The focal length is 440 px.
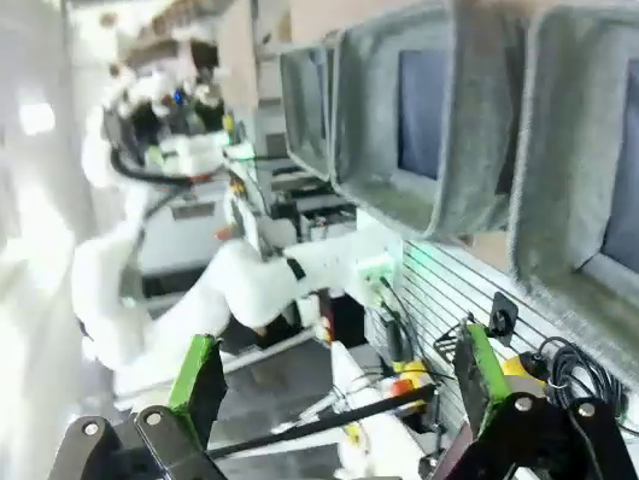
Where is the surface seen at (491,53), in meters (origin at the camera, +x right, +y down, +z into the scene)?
(0.145, -0.158, 0.330)

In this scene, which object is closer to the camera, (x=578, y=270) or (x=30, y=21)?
(x=578, y=270)

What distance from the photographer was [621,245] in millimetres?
295

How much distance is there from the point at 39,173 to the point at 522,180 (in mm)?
4053

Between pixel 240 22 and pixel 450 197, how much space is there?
2.302 m

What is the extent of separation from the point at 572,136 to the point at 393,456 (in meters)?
0.912

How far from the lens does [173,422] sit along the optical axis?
0.099 metres

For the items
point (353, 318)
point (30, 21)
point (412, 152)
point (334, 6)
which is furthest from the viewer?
point (30, 21)

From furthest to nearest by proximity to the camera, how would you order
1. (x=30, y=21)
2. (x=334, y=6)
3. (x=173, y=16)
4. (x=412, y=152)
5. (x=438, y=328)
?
1. (x=173, y=16)
2. (x=30, y=21)
3. (x=438, y=328)
4. (x=334, y=6)
5. (x=412, y=152)

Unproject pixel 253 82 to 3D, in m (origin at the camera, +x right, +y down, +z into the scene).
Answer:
(-0.346, -0.824, 2.187)

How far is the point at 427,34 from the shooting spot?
48.2 cm

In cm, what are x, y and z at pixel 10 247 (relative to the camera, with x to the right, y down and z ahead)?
(-216.8, 5.6, 254.6)

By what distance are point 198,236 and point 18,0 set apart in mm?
3061

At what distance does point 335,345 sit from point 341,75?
862mm

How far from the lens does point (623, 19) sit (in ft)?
0.694

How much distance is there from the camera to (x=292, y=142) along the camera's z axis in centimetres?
93.5

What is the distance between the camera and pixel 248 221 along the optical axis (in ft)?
8.850

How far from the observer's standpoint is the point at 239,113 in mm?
2617

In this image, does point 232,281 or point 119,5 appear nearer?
point 232,281

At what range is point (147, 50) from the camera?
4395mm

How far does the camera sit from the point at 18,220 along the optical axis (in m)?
2.771

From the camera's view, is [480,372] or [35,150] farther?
[35,150]

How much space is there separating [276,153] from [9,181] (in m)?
2.102
